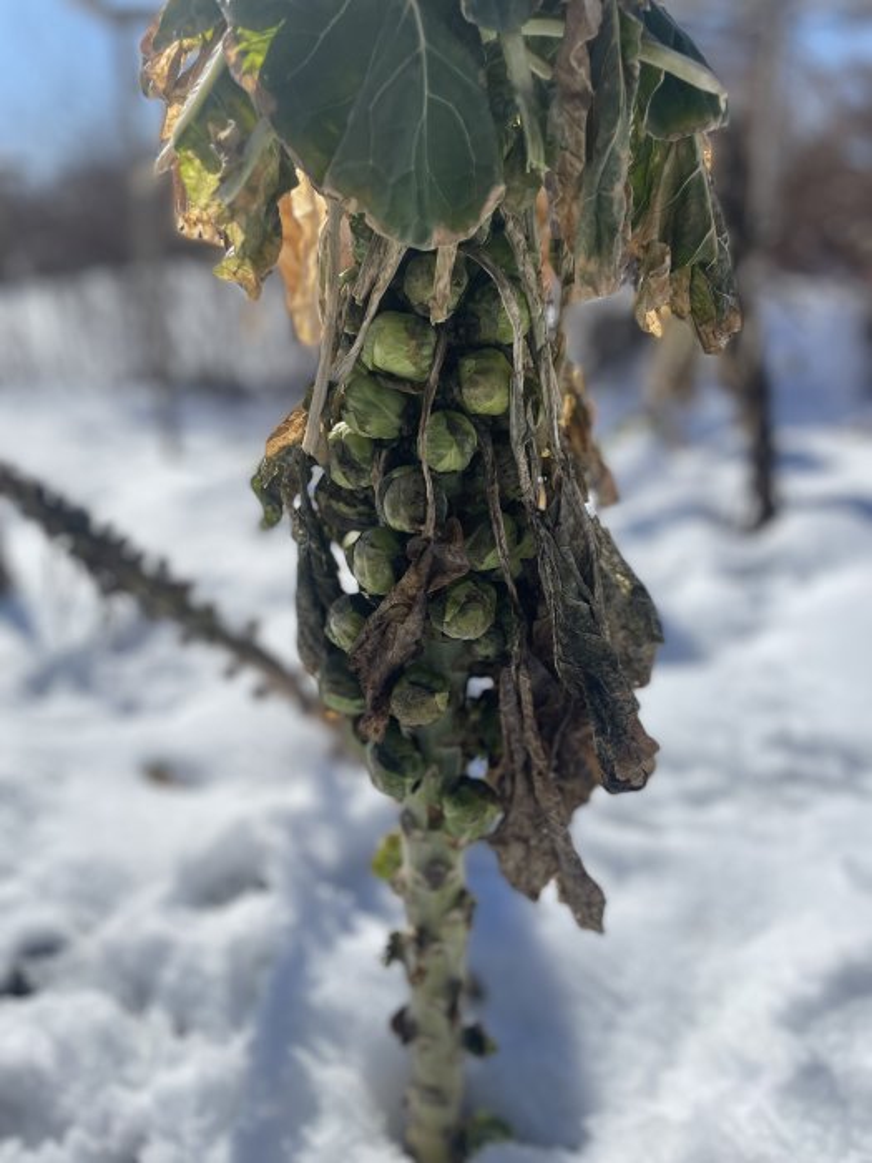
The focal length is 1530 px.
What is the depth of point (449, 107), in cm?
60.3
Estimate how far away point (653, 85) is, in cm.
63.4
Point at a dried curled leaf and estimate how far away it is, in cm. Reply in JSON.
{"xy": [404, 622], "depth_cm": 68.4}
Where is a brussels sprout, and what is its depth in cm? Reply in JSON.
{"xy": [399, 346], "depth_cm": 64.5}
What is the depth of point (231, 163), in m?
0.64
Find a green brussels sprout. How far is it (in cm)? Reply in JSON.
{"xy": [394, 763], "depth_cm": 72.3}
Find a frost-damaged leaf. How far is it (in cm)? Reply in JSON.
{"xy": [592, 647], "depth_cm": 67.9}
